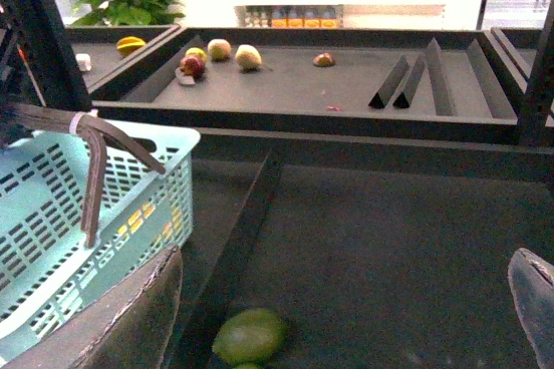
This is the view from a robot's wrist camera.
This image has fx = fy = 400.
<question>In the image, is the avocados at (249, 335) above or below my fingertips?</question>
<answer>below</answer>
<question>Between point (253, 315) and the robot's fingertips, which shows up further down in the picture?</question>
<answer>point (253, 315)</answer>
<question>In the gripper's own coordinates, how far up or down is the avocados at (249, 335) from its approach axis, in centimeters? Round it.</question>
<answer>35 centimeters down</answer>
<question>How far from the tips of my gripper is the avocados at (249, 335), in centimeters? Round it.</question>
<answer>43 centimeters</answer>
